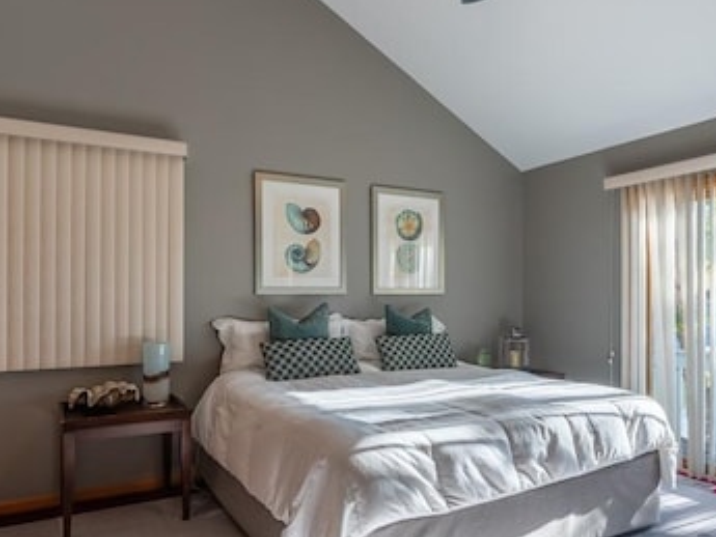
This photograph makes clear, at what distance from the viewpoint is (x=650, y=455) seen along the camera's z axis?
285 centimetres

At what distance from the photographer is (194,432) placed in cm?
379

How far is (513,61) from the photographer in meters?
4.24

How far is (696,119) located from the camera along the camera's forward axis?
3.84 meters

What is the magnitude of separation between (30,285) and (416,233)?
9.16 feet

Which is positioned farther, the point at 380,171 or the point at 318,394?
the point at 380,171

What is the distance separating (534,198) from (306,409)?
3.57 meters

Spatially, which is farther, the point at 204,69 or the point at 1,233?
the point at 204,69

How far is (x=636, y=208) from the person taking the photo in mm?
4260

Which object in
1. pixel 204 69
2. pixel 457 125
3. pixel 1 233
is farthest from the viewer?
pixel 457 125

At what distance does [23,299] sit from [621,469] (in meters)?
3.49

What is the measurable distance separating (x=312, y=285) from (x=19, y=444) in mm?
2085

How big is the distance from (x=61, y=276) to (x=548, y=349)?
153 inches

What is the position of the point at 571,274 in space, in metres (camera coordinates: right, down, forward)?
(1.91, 0.06, 4.88)

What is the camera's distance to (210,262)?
4.12 metres

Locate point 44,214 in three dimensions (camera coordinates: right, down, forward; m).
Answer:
(-1.84, -0.31, 3.62)

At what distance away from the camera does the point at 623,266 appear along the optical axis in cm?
433

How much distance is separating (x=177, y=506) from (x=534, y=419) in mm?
2270

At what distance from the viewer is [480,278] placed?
5.24m

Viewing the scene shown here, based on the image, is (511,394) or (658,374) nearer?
(511,394)

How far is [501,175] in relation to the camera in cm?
540

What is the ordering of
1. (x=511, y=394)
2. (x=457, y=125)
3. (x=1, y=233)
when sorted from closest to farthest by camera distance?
(x=511, y=394) → (x=1, y=233) → (x=457, y=125)

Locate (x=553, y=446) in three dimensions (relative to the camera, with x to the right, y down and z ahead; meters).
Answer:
(0.89, 0.81, 2.46)
